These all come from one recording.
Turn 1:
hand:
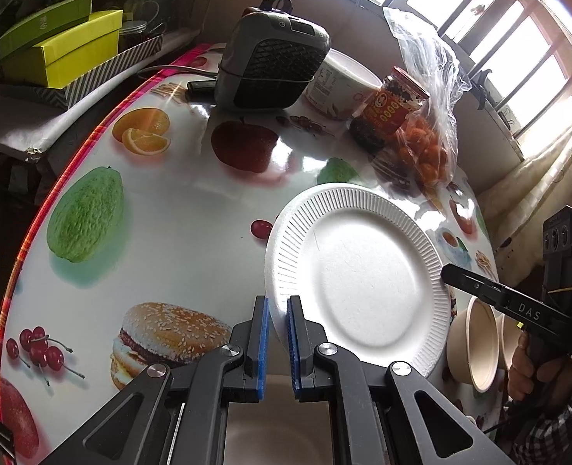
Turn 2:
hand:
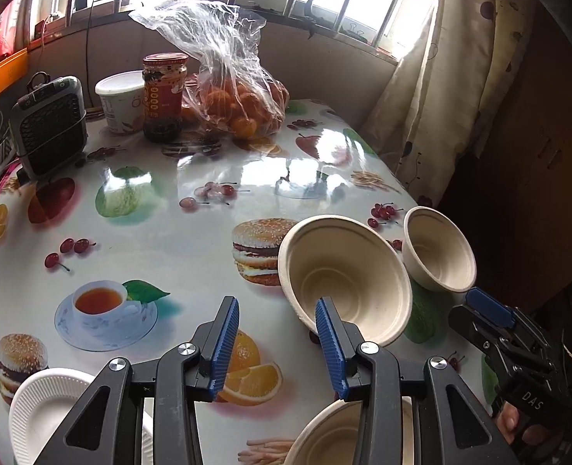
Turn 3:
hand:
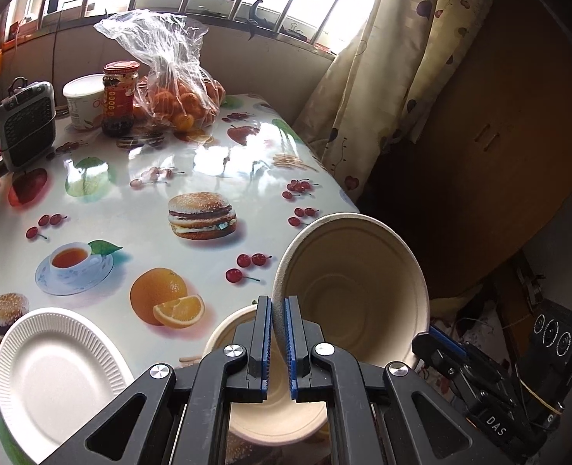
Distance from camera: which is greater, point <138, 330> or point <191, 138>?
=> Point <191, 138>.
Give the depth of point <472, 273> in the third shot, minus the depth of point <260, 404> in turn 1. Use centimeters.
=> 60.5cm.
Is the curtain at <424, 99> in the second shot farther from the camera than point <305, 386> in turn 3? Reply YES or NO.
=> YES.
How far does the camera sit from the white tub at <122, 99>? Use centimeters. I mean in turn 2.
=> About 25.2cm.
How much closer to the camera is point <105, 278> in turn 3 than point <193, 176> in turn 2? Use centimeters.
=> 8.2cm.
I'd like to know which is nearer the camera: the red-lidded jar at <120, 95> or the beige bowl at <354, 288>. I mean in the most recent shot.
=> The beige bowl.
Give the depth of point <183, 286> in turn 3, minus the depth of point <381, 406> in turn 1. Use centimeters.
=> 17.4cm.
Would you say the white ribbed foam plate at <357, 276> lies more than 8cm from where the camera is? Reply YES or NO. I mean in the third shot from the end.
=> YES.
